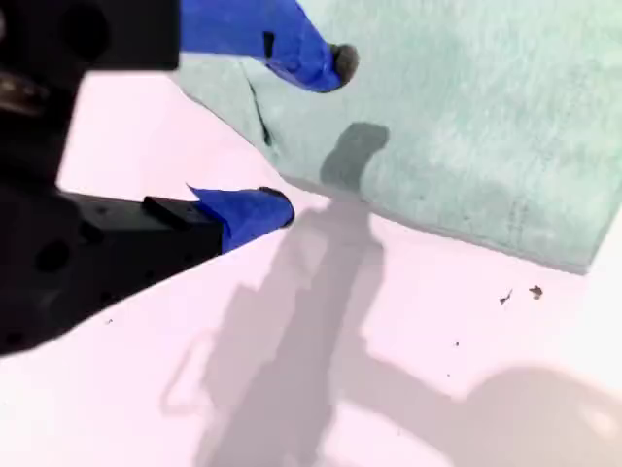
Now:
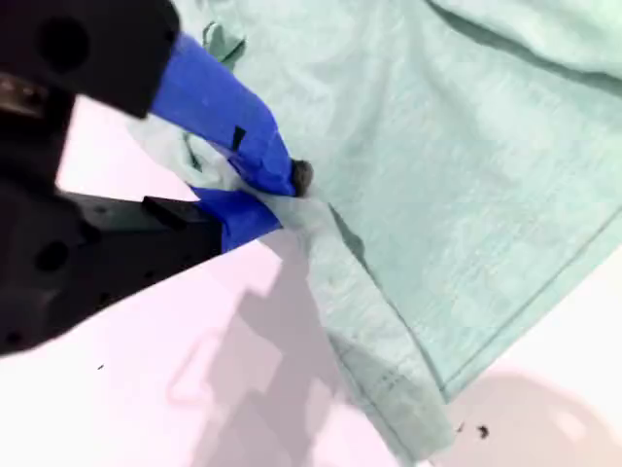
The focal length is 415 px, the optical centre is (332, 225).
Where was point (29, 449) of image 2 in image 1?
[27, 451]
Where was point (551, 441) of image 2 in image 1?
[579, 340]
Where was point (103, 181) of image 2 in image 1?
[100, 168]
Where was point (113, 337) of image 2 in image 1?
[113, 318]
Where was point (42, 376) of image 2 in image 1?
[40, 371]
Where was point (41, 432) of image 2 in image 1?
[40, 430]
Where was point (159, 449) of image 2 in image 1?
[166, 424]
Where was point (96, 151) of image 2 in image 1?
[92, 141]
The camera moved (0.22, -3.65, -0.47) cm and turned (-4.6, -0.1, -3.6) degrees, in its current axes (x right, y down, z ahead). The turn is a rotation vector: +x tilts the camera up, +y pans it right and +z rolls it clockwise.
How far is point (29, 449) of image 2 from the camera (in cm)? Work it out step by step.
In image 1: (27, 451)
Lens distortion: too large to triangulate
Depth ≈ 24.5 cm
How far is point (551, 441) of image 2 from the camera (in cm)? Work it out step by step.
In image 1: (579, 340)
Lens distortion: too large to triangulate
Depth ≈ 11.5 cm
